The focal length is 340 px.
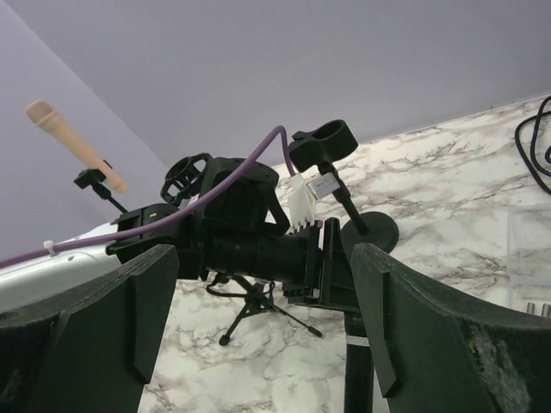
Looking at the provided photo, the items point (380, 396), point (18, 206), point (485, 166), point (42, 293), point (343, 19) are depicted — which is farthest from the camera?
point (18, 206)

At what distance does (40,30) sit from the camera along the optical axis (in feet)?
2.814

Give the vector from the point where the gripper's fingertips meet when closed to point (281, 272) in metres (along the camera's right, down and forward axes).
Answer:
(0.010, 0.051, 0.223)

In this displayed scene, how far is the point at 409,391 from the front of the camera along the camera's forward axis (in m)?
0.087

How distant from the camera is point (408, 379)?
0.087 metres

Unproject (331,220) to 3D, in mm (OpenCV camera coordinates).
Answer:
(62, 14, 387)

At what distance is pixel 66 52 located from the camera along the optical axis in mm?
889

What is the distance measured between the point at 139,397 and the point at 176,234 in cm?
22.1

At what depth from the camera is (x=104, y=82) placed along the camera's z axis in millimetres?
927

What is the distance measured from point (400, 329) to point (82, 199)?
95.9 cm

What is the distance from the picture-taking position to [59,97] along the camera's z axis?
87.6 cm

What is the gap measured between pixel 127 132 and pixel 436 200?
2.893 feet

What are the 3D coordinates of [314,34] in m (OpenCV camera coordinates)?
(0.074, -0.348, 0.673)

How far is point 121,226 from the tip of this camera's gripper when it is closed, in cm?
24.1

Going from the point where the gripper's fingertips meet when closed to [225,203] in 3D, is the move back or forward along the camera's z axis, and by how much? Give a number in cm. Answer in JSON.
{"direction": "forward", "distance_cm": 18.1}

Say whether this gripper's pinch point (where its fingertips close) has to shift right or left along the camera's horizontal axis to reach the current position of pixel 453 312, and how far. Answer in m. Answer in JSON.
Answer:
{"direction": "right", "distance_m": 0.044}

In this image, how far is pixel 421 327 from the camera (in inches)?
3.09

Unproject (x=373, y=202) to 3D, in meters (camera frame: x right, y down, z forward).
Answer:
(0.187, -0.011, 0.663)

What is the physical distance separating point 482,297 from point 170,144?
90.9 cm

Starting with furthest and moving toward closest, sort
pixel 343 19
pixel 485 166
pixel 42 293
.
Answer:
1. pixel 343 19
2. pixel 485 166
3. pixel 42 293

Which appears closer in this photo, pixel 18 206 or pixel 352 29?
pixel 352 29

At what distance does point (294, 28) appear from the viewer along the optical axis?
676 mm

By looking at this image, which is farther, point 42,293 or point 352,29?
point 352,29

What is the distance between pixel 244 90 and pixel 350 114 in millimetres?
263

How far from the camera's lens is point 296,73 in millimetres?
748

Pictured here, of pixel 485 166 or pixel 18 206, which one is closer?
pixel 485 166

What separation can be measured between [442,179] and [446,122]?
0.175 metres
